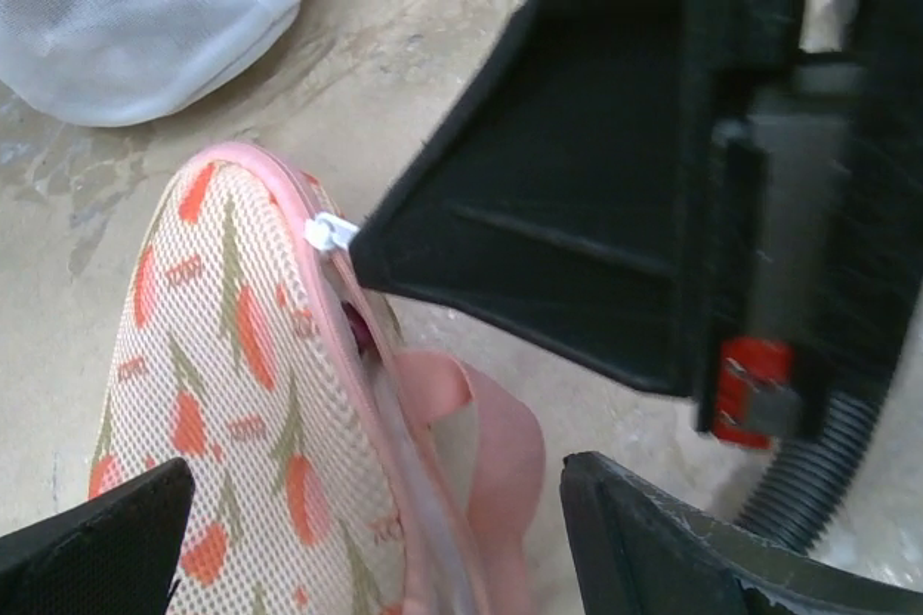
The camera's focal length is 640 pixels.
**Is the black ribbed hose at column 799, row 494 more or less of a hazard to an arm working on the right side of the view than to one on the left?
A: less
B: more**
B

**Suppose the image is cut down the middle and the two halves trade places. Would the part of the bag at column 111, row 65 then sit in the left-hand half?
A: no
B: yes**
A

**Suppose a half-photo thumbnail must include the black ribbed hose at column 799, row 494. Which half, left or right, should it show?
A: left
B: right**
B

